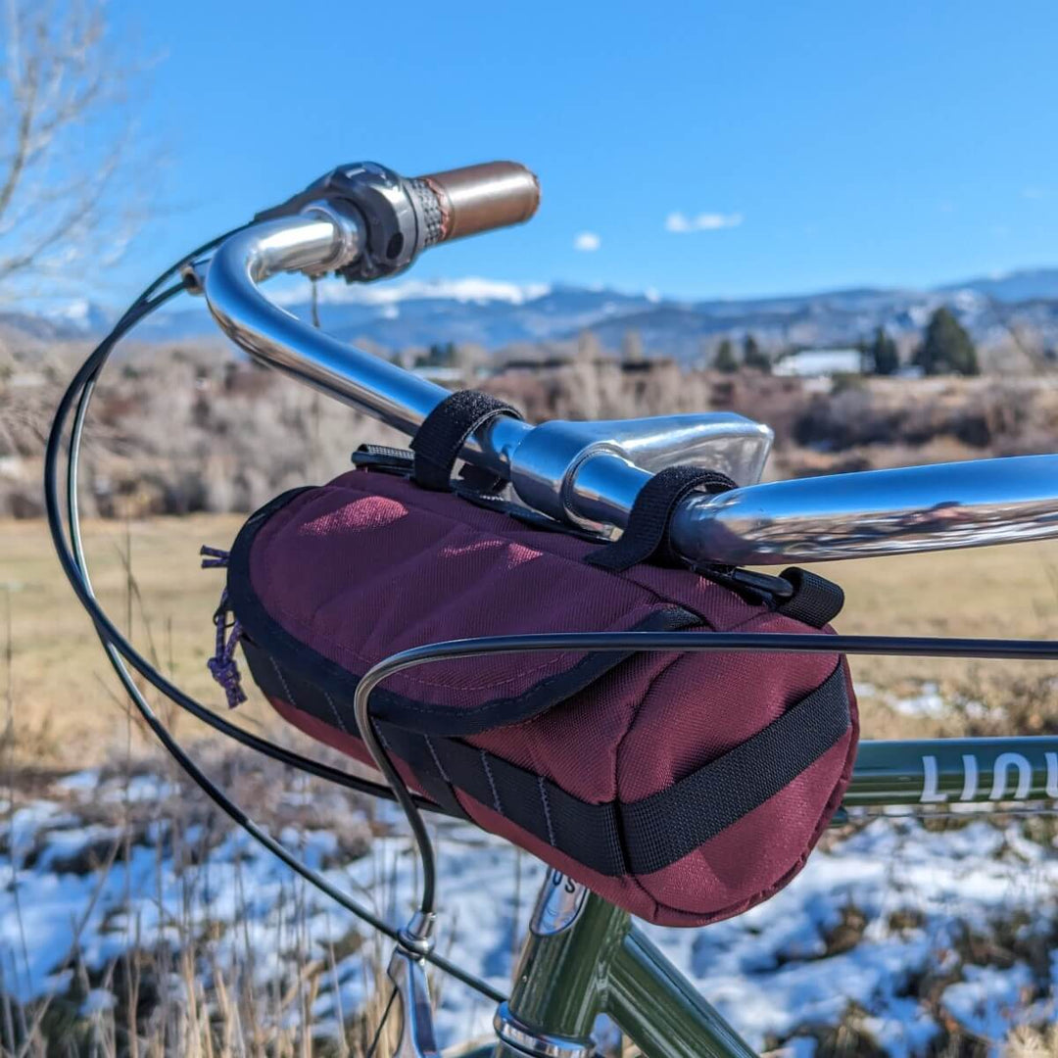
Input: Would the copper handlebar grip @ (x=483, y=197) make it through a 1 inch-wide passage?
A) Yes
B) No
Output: B) No
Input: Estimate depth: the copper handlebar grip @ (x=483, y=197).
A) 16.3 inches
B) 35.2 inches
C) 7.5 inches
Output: B) 35.2 inches
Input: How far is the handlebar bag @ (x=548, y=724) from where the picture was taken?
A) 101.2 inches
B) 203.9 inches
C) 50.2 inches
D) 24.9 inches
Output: D) 24.9 inches
